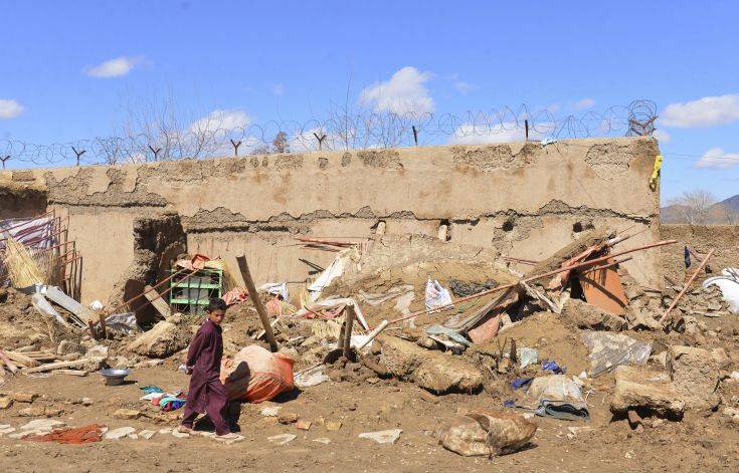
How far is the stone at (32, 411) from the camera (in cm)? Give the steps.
Endpoints: (18, 411), (45, 411)
Actual size ≈ 26.7 cm
Size in the image = 45 - 18 = 27 px
Focal length ≈ 710 px
Depth = focal length · actual size / size in the image = 710 · 26.7 / 27 = 702.1 cm
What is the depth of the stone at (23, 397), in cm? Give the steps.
Endpoints: (8, 396), (37, 398)
Actual size ≈ 29.3 cm
Size in the image = √((37 - 8)² + (398 - 396)²) = 29 px
Depth = focal length · actual size / size in the image = 710 · 29.3 / 29 = 717.3 cm
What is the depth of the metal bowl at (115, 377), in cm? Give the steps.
Endpoints: (100, 372), (130, 372)
Actual size ≈ 32.6 cm
Size in the image = 130 - 100 = 30 px
Depth = focal length · actual size / size in the image = 710 · 32.6 / 30 = 771.5 cm
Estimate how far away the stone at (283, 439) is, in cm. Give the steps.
Endpoints: (267, 440), (296, 436)
Actual size ≈ 26.2 cm
Size in the image = √((296 - 267)² + (440 - 436)²) = 29 px
Depth = focal length · actual size / size in the image = 710 · 26.2 / 29 = 641.4 cm
